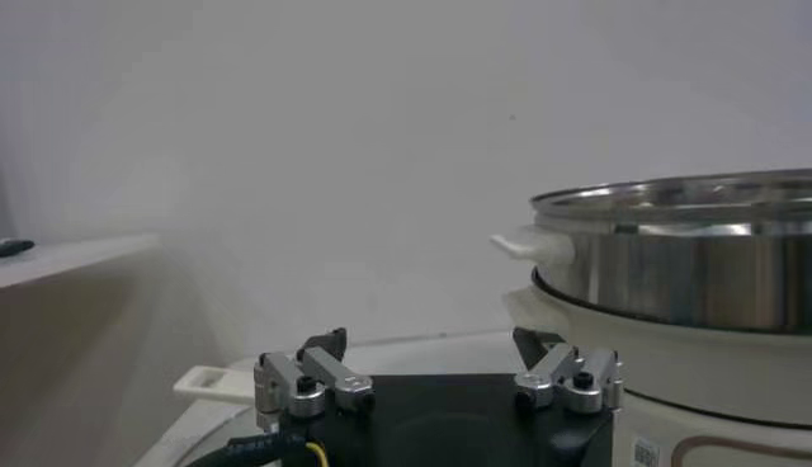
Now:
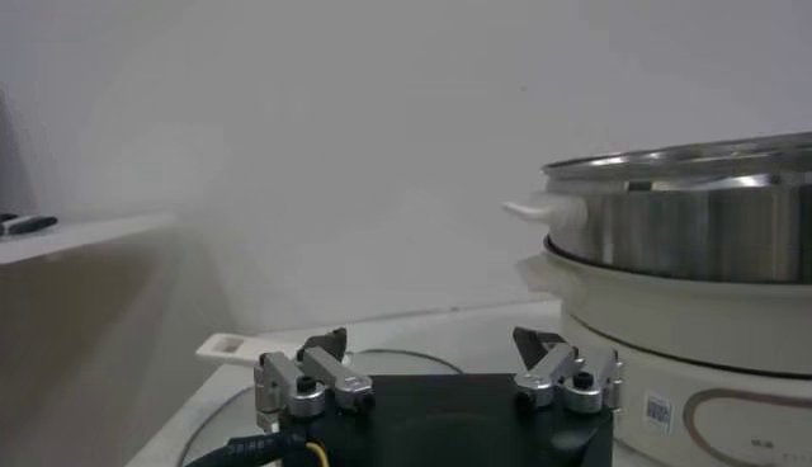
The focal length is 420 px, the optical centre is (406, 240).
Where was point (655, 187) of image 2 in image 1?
[642, 230]
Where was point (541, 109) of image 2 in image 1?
[529, 137]
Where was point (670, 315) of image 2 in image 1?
[657, 359]
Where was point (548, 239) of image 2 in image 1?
[536, 272]
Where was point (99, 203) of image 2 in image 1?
[81, 224]
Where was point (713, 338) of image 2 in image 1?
[700, 384]
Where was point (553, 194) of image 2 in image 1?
[541, 230]
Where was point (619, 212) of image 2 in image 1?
[606, 253]
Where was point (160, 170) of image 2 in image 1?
[145, 191]
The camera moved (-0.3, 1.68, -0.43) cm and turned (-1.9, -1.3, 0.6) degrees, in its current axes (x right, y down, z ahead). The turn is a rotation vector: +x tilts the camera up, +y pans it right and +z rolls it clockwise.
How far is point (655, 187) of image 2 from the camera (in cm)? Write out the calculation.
Match in image 1: (642, 230)
Lens distortion: small
With the camera's turn undone = (642, 230) rotated by (1.9, 1.3, -0.6) degrees = (655, 213)
Shift in y = 213 - 187 = 26 px
Pixels from centre = 213 - 240 = -27 px
Depth = (focal length * move down - pixels from centre * move ahead) / shift = (420 * 1.68 - (-27) * (-0.43)) / 26 = (705.6 - 11.61) / 26 = 693.99 / 26 = 26.7 cm
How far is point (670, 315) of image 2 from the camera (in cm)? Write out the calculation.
Match in image 1: (657, 359)
Lens distortion: small
With the camera's turn undone = (657, 359) rotated by (1.9, 1.3, -0.6) degrees = (669, 343)
Shift in y = 343 - 315 = 28 px
Pixels from centre = 343 - 240 = 103 px
Depth = (focal length * move down - pixels from centre * move ahead) / shift = (420 * 1.68 - 103 * (-0.43)) / 28 = (705.6 - (-44.29)) / 28 = 749.89 / 28 = 26.8 cm
